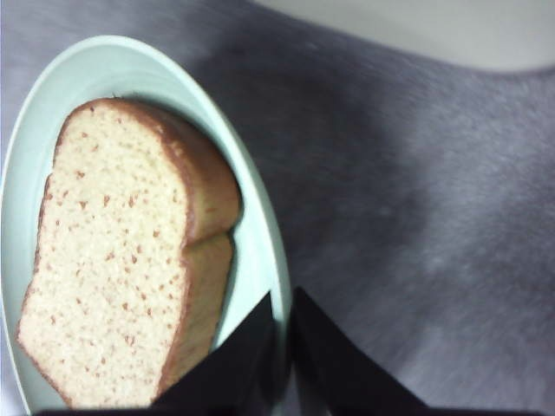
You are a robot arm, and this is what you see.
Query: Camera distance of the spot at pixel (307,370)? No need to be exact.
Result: approx. 9cm
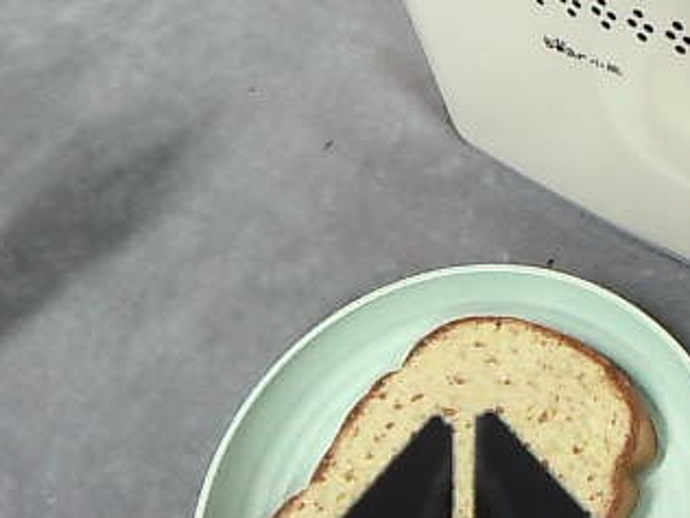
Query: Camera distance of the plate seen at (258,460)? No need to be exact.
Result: approx. 41cm
